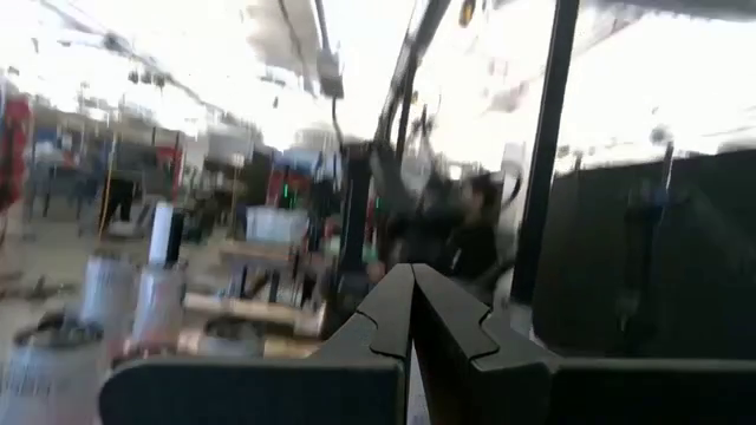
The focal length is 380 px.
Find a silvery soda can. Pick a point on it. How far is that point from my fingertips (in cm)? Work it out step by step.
Where the fingertips would meet: at (416, 282), depth ~ 11.0 cm
Silvery soda can: at (158, 320), depth ~ 50.6 cm
Ahead = object depth - fingertip depth = 50.6 - 11.0 = 39.6 cm
Right of the fingertips ~ -30.6 cm
Down from the fingertips ~ 12.1 cm
Straight-line distance = sqrt(ahead**2 + right**2 + down**2) = sqrt(39.6**2 + (-30.6)**2 + 12.1**2) = 51.5 cm
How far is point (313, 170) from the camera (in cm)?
452.9
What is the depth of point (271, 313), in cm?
84.4
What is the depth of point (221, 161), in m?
4.489
